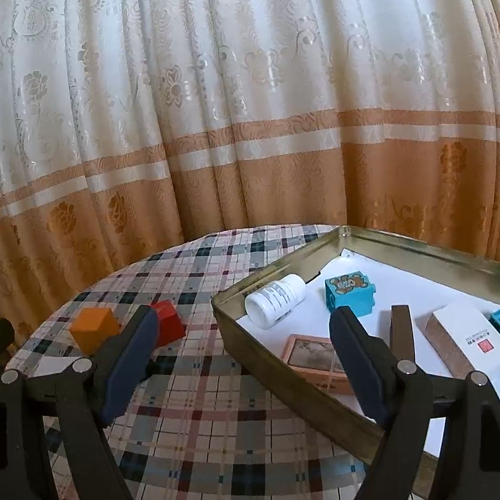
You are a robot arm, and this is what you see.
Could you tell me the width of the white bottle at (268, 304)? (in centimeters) Roughly 3.2 cm
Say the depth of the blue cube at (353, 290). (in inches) Roughly 9.1 in
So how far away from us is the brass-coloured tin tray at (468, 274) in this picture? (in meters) Roughly 0.203 m
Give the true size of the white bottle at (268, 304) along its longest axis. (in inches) Roughly 2.5 in
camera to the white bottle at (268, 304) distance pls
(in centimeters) Roughly 23.8 cm
